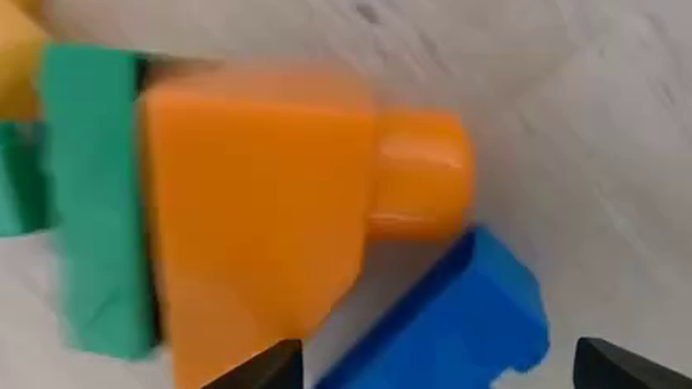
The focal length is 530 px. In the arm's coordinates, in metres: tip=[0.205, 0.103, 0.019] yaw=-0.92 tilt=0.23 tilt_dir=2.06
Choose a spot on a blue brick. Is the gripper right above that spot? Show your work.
Blue brick: at (423, 365)
Where the gripper would land: (438, 347)
Offset right in the picture ≈ -0.004 m
Offset up in the picture ≈ -0.005 m
Picture right, in the arm's axes = (cos(yaw), sin(yaw)) = (cos(-0.92), sin(-0.92)) = (0.606, -0.796)
Picture up, in the arm's axes = (-sin(yaw), cos(yaw)) = (0.796, 0.606)
Move = offset right * picture right + offset up * picture up = -0.004 * (0.606, -0.796) + (-0.005) * (0.796, 0.606) = (-0.006, 0.000) m
Target = tip + move = (0.205, 0.103) + (-0.006, 0.000) = (0.199, 0.103) m
Length of the move = sqrt((-0.006)^2 + 0.000^2) = 0.006 m
Lined up (within 0.02 m)? 0.006 < 0.02, so yes
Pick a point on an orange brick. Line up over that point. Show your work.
Orange brick: at (260, 209)
Where the gripper would land: (438, 347)
Offset right in the picture ≈ -0.035 m
Offset up in the picture ≈ 0.030 m
Picture right, in the arm's axes = (cos(yaw), sin(yaw)) = (cos(-0.92), sin(-0.92)) = (0.606, -0.796)
Picture up, in the arm's axes = (-sin(yaw), cos(yaw)) = (0.796, 0.606)
Move = offset right * picture right + offset up * picture up = -0.035 * (0.606, -0.796) + 0.030 * (0.796, 0.606) = (0.003, 0.046) m
Target = tip + move = (0.205, 0.103) + (0.003, 0.046) = (0.208, 0.149) m
Length of the move = sqrt(0.003^2 + 0.046^2) = 0.046 m
Already lined up (within 0.02 m)? 0.046 >= 0.02, so no
